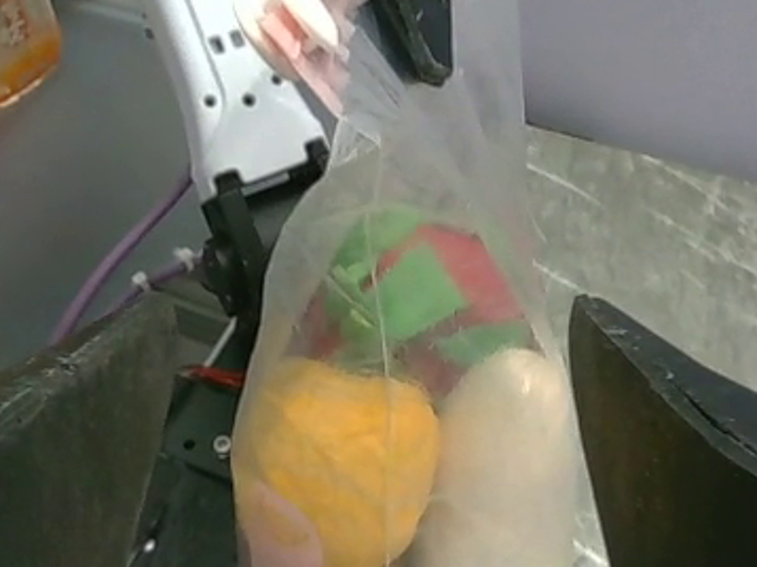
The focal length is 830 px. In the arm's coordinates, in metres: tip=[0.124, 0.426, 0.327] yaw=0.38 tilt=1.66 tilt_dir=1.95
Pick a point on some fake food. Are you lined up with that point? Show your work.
Fake food: pixel (341, 460)
Where the gripper would land if lowered straight down: (370, 545)
Gap right in the picture ≈ -0.007 m
Gap up in the picture ≈ 0.014 m
Picture right, in the arm's axes = (cos(yaw), sin(yaw)) = (cos(0.38), sin(0.38)) = (0.929, 0.371)
Picture up, in the arm's axes = (-sin(yaw), cos(yaw)) = (-0.371, 0.929)
Move = gap right × picture right + gap up × picture up = -0.007 × (0.929, 0.371) + 0.014 × (-0.371, 0.929) = (-0.012, 0.010) m
Target = tip + move = (0.124, 0.426) + (-0.012, 0.010) = (0.112, 0.436) m
Distance to move = √((-0.012)² + 0.010²) = 0.016 m
Lined up (within 0.02 m)? 0.016 < 0.02, so yes
